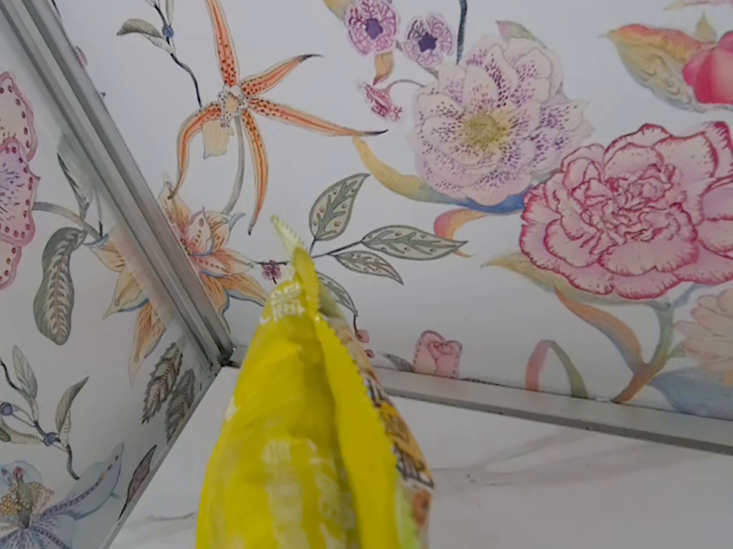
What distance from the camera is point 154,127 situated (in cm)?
55.6

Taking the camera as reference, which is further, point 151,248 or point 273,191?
point 151,248

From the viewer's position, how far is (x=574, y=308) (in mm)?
520

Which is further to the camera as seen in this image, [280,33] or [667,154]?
[280,33]

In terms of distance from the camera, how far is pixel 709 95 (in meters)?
0.396

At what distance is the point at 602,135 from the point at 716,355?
0.189 metres

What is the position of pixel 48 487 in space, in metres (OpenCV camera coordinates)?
(-0.312, 0.195, 0.550)

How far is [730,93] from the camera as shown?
15.43 inches

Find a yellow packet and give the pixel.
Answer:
[306, 496]

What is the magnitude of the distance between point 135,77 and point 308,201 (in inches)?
7.06

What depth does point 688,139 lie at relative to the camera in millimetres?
415

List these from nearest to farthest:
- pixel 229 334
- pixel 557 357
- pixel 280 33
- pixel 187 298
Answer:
1. pixel 280 33
2. pixel 557 357
3. pixel 187 298
4. pixel 229 334

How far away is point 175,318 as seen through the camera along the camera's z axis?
69.3 cm

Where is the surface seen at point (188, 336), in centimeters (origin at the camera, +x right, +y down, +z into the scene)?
(-21.7, 7.0, 71.3)

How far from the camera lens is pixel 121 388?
62.6 centimetres

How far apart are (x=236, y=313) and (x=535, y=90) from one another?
40.1 cm

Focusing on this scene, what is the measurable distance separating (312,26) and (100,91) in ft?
0.755

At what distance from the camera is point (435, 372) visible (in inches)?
24.64
